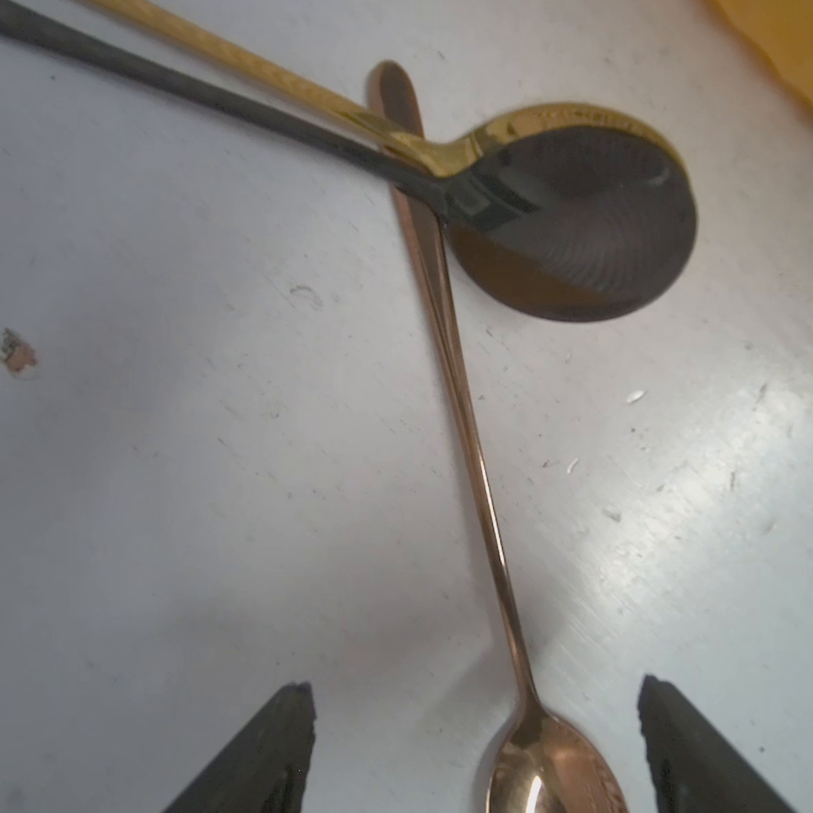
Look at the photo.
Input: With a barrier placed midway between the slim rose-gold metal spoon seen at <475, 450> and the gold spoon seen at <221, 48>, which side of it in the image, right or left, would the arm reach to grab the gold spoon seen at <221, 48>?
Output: left
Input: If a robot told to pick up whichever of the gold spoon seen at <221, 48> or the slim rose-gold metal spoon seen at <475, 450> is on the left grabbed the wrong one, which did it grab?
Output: the slim rose-gold metal spoon
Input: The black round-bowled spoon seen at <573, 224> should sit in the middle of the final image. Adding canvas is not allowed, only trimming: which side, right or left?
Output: left
